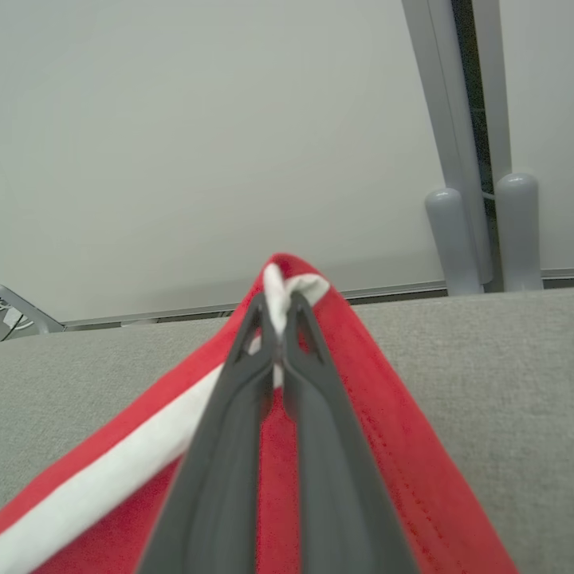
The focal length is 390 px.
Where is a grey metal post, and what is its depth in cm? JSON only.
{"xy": [516, 190], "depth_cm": 40.9}
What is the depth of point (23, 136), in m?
0.527
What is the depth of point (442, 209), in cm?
44.3
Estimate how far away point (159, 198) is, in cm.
55.4
